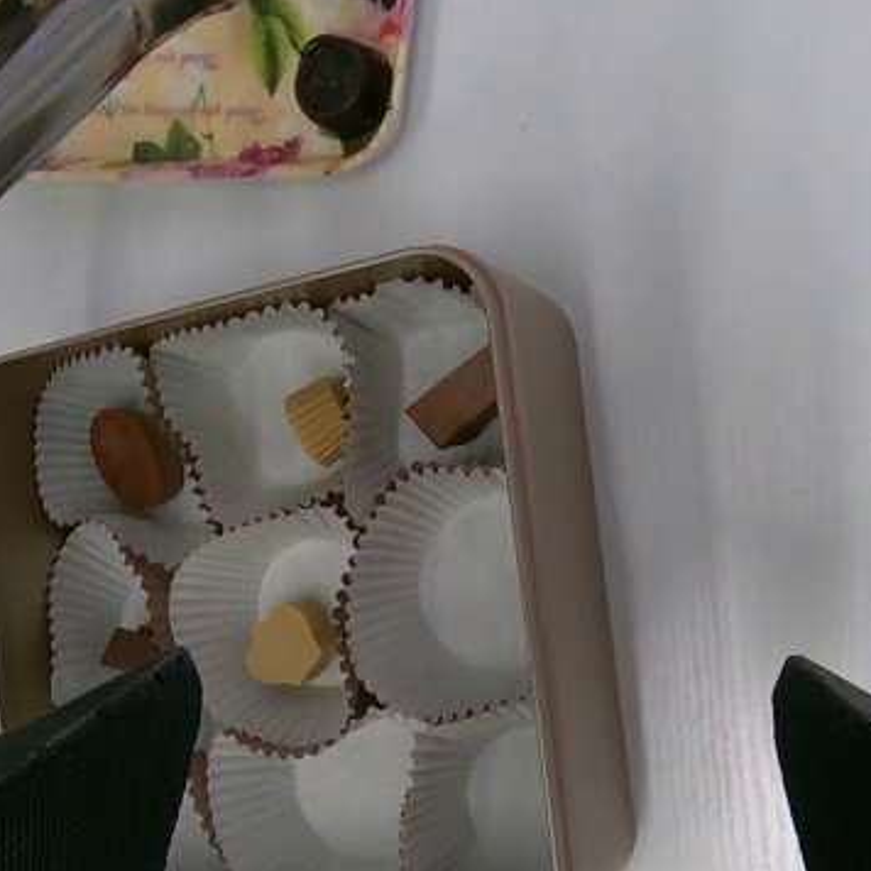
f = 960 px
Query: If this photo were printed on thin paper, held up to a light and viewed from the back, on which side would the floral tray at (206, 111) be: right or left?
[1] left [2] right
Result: [2] right
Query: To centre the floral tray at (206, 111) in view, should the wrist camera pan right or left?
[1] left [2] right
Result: [1] left
